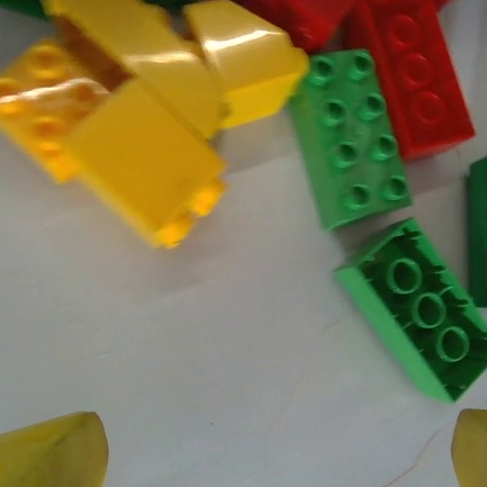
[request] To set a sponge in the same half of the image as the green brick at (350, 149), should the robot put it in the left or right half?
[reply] Right
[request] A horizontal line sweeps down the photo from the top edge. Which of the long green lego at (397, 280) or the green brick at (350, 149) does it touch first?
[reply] The green brick
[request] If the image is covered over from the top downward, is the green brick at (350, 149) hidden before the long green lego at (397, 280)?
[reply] Yes
